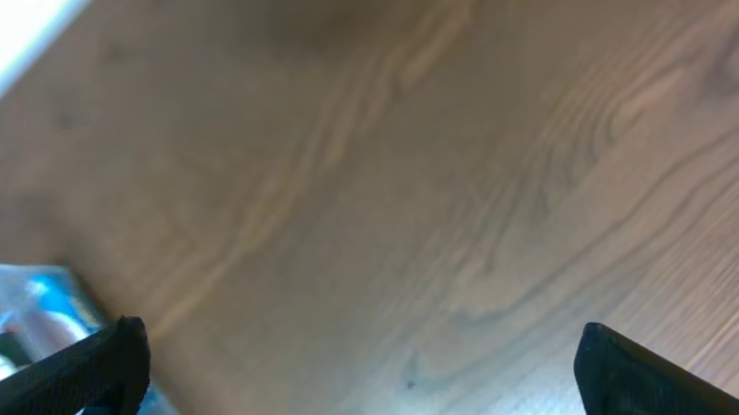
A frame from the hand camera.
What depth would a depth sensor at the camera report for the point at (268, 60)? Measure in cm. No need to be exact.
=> Roughly 45 cm.
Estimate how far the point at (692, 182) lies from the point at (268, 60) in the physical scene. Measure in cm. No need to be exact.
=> Straight line: 42 cm.
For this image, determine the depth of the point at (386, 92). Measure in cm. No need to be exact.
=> Approximately 43 cm.
